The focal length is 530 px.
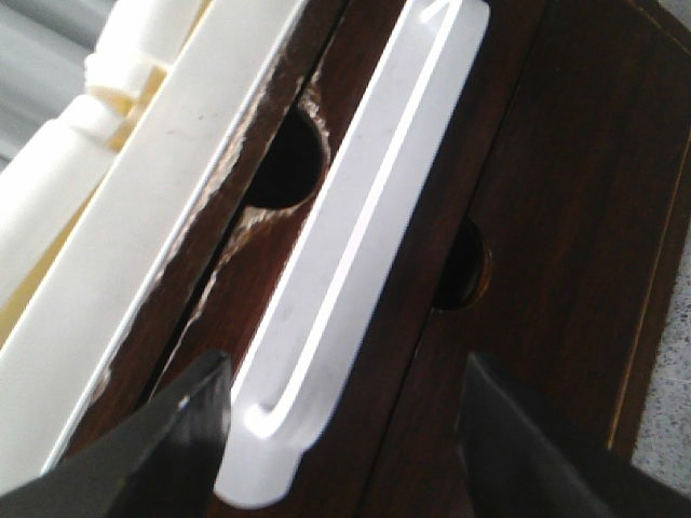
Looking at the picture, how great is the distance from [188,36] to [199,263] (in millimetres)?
80

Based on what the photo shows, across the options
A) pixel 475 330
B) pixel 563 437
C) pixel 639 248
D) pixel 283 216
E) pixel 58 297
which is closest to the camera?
pixel 563 437

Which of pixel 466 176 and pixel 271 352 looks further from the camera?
pixel 466 176

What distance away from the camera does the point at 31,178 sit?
0.17 meters

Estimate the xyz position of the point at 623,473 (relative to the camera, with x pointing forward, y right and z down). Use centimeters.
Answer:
(6.8, 3.5, 3.0)

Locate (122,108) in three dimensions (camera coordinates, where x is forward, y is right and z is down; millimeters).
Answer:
(181, -76, -44)

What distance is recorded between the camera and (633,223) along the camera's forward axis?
9.74 inches

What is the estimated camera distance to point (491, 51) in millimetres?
226

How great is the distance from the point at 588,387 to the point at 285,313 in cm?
14.3

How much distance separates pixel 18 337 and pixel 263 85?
111mm

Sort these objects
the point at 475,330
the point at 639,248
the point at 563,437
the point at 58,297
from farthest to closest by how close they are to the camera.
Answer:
the point at 639,248, the point at 475,330, the point at 58,297, the point at 563,437

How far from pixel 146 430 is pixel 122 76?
5.64 inches

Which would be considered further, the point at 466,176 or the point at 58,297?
the point at 466,176

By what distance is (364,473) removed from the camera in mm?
190

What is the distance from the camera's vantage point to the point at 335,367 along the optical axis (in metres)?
0.15

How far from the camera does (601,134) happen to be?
0.24m

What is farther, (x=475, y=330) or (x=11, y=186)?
(x=475, y=330)

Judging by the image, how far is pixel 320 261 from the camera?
17.2cm

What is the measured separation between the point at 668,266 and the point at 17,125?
68.4 cm

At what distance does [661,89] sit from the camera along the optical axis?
265 millimetres

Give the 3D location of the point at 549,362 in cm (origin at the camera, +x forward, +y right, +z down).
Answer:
(22.2, 8.4, 5.2)

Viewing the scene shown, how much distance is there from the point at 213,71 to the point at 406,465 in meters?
0.16

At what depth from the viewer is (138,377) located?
0.16 meters
